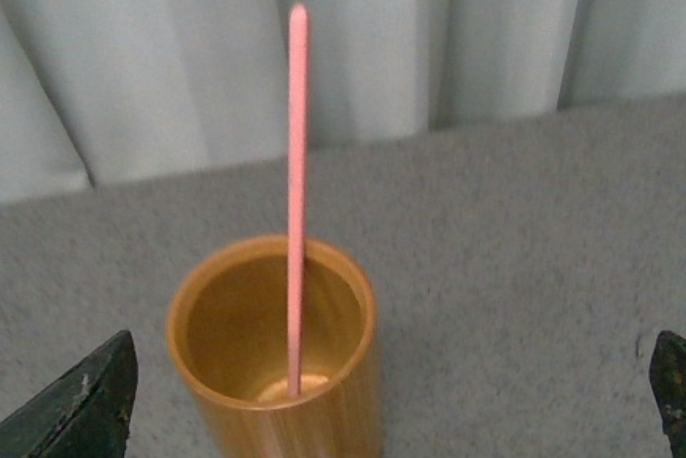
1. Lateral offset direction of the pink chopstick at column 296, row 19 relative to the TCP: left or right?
left
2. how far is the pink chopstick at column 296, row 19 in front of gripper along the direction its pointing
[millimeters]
162 mm
